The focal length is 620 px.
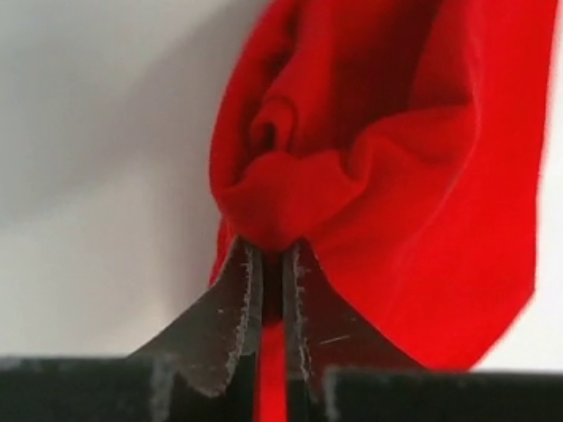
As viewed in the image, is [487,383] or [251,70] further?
[251,70]

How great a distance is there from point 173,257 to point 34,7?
9.2 cm

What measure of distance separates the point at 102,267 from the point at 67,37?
7.2cm

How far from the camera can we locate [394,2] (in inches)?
8.18

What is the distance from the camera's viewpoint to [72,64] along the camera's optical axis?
170 mm

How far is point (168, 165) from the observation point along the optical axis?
0.20 metres

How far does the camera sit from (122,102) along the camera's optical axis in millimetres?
183

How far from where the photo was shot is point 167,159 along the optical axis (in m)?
0.20

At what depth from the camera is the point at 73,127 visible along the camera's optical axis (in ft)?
0.58

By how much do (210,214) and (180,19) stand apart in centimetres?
6.7

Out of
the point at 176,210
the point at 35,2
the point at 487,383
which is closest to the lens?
the point at 487,383

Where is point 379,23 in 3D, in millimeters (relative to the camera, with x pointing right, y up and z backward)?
(33, 63, -207)

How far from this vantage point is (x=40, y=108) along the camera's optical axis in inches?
6.63

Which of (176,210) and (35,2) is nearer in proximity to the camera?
(35,2)

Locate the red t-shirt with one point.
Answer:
[409,121]

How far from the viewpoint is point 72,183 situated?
182mm

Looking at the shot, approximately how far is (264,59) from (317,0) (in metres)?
0.03

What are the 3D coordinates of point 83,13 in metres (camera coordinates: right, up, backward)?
(-0.054, 0.054, -0.167)
